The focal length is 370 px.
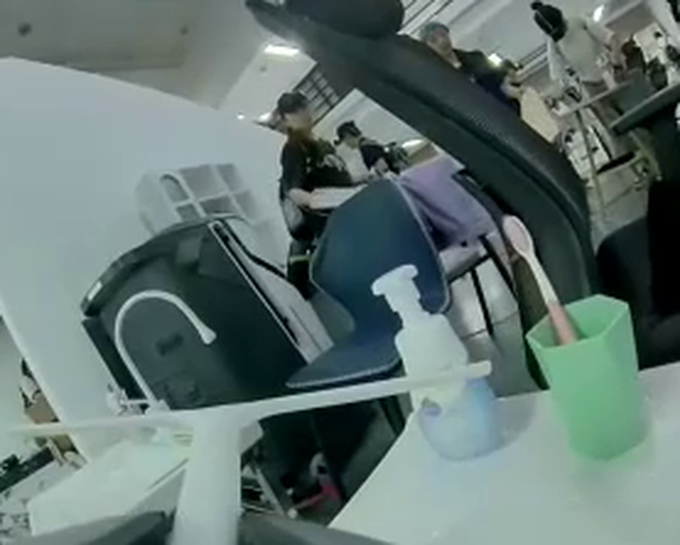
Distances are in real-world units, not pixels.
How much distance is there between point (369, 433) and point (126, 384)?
97.4cm

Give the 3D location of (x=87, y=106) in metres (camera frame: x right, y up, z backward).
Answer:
(-1.961, 1.492, -2.546)

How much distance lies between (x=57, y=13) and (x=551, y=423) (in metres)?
6.106

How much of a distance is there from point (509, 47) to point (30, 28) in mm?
6031

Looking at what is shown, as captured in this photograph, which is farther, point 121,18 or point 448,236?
point 121,18

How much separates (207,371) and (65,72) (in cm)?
327.7

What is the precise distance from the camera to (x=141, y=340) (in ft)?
3.596

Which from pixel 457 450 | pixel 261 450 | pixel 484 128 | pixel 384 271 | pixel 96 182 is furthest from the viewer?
pixel 96 182

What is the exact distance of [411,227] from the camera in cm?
107.0

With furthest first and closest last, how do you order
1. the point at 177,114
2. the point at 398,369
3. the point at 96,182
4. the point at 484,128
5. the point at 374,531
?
the point at 177,114
the point at 96,182
the point at 398,369
the point at 484,128
the point at 374,531

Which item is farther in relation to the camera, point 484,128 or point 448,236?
point 448,236

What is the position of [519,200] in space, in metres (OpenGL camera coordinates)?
(0.182, 0.075, -0.390)

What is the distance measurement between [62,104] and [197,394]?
2.810m

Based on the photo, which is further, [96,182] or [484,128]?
[96,182]

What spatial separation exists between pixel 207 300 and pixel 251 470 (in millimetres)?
610

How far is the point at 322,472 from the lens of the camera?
1107 mm

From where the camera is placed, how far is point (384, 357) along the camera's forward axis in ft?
2.893

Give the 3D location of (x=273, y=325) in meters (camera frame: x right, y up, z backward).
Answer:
(-0.223, -0.179, -1.265)

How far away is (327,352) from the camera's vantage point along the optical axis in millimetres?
1181

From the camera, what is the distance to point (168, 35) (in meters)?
5.336

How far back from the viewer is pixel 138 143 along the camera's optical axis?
275.2cm

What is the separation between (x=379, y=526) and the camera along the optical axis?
0.874 ft

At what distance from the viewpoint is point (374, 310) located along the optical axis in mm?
1200
